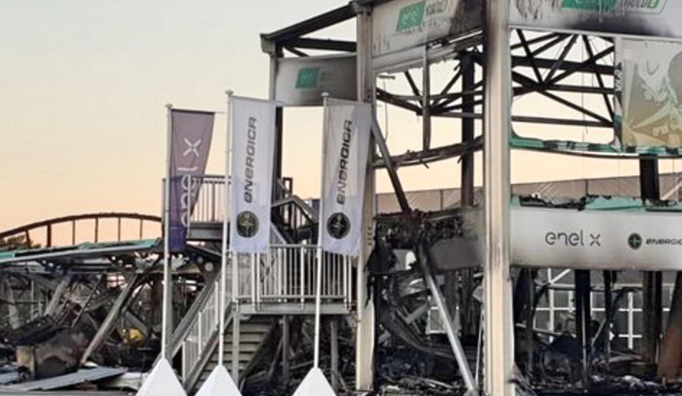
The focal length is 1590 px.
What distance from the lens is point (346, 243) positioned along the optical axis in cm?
2859

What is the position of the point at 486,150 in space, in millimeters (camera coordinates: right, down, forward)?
(2467, -806, 26800)

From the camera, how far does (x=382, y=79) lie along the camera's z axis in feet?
99.8

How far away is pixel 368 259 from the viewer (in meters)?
30.4

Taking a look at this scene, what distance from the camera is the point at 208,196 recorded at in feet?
108

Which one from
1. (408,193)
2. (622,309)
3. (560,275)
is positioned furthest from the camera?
(408,193)

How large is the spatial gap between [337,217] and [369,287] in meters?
2.35

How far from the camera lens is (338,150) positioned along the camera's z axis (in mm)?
28812

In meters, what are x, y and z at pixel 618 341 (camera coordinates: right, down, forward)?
(8.00, 4.15, 45.68)

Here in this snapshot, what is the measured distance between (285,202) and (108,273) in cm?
1510

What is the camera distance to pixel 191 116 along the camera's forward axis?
3282cm

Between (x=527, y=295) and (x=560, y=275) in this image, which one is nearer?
(x=527, y=295)

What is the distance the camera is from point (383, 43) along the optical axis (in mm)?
29955

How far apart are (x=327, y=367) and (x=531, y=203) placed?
7109 millimetres

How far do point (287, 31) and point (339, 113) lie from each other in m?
5.15

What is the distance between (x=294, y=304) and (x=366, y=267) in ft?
5.35

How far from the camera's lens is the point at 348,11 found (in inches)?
1225

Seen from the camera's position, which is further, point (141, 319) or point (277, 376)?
point (141, 319)

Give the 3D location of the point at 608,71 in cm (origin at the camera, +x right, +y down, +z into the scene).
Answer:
(542, -258, 3201)

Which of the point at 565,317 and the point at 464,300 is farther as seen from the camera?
the point at 565,317

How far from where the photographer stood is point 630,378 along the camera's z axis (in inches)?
1211

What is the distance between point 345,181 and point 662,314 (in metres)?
8.23

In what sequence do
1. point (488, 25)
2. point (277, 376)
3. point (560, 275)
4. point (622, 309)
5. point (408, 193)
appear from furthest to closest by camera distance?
1. point (408, 193)
2. point (622, 309)
3. point (560, 275)
4. point (277, 376)
5. point (488, 25)
